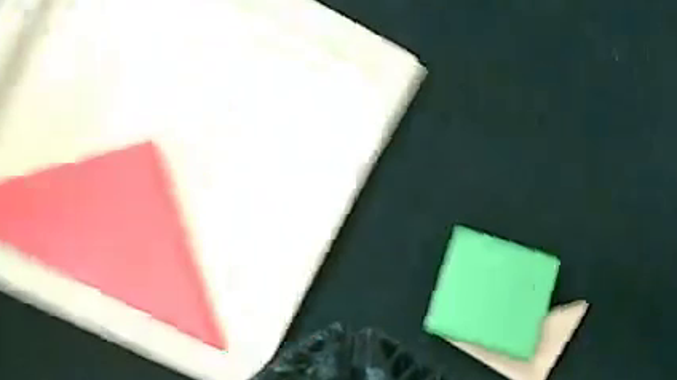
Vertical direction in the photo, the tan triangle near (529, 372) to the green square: up.
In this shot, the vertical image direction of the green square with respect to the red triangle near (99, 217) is down.
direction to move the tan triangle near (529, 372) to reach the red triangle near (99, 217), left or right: left
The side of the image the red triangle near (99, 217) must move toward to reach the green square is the right.
